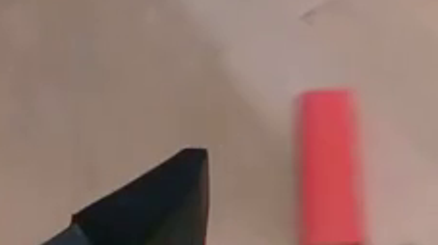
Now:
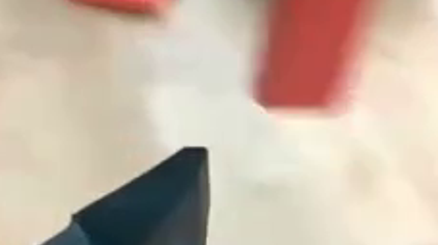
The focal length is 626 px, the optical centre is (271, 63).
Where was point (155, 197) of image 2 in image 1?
on the gripper
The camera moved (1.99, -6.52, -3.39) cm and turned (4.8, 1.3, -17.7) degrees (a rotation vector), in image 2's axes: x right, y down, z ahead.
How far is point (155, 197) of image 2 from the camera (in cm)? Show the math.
Same point in image 1: it moves with the camera, so can't triangulate
Depth by eye ≈ 8.7 cm
